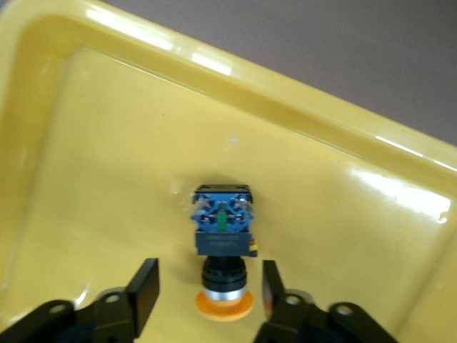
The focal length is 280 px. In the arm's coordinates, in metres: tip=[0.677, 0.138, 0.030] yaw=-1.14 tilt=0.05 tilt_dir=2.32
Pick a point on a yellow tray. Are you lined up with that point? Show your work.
Yellow tray: at (106, 128)
Going straight down, the gripper lands at: (213, 267)
Error right in the image ≈ -0.073 m
Error up in the image ≈ 0.086 m
Image right, in the arm's axes = (cos(yaw), sin(yaw)) = (cos(-1.14), sin(-1.14)) = (0.418, -0.909)
Image up, in the arm's axes = (-sin(yaw), cos(yaw)) = (0.909, 0.418)
Move = error right * image right + error up * image up = -0.073 * (0.418, -0.909) + 0.086 * (0.909, 0.418) = (0.048, 0.102) m
Goal = tip + move = (0.677, 0.138) + (0.048, 0.102) = (0.725, 0.240) m
Length of the move = sqrt(0.048^2 + 0.102^2) = 0.113 m
Lined up (within 0.02 m)? 0.113 >= 0.02, so no
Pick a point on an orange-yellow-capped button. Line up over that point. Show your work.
Orange-yellow-capped button: at (223, 242)
Going straight down, the gripper lands at: (213, 267)
Error right in the image ≈ 0.006 m
Error up in the image ≈ 0.017 m
Image right, in the arm's axes = (cos(yaw), sin(yaw)) = (cos(-1.14), sin(-1.14)) = (0.418, -0.909)
Image up, in the arm's axes = (-sin(yaw), cos(yaw)) = (0.909, 0.418)
Move = error right * image right + error up * image up = 0.006 * (0.418, -0.909) + 0.017 * (0.909, 0.418) = (0.018, 0.002) m
Goal = tip + move = (0.677, 0.138) + (0.018, 0.002) = (0.695, 0.140) m
Length of the move = sqrt(0.018^2 + 0.002^2) = 0.018 m
Lined up to begin with (within 0.02 m)? 0.018 < 0.02, so yes
